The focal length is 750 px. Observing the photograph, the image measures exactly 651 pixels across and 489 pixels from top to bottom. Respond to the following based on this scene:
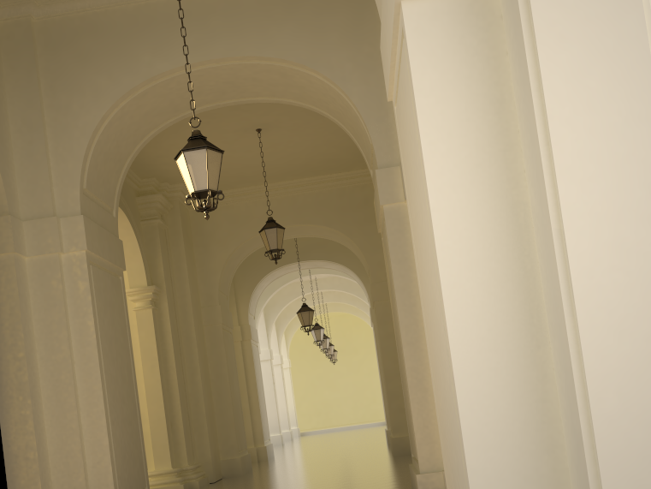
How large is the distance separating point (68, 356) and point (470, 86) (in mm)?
6148

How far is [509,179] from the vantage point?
435 cm

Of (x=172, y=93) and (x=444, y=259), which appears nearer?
(x=444, y=259)

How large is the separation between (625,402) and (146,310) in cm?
1282

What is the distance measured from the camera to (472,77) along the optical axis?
4.49m

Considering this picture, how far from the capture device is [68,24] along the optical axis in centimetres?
967

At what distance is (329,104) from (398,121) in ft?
15.0

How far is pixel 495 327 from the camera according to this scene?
419cm

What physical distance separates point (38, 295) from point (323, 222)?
31.3 ft

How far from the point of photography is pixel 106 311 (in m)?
9.43

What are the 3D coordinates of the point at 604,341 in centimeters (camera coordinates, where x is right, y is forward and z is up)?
(140, 375, -48)

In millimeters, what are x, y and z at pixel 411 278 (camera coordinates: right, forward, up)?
(1004, 8801, -404)

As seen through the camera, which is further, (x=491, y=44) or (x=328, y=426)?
(x=328, y=426)

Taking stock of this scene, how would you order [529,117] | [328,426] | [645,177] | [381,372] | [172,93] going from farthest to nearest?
[328,426] → [381,372] → [172,93] → [529,117] → [645,177]

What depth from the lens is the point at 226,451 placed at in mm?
16769

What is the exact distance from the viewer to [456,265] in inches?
168

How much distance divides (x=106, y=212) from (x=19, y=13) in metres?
2.52

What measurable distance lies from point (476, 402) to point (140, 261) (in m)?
12.2

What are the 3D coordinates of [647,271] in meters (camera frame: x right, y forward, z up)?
(1.61, 3.81, -0.14)

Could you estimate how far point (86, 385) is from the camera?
28.7 ft

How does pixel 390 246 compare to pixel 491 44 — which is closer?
pixel 491 44

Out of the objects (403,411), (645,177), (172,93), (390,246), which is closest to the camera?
(645,177)

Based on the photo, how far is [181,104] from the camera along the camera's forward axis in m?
10.4
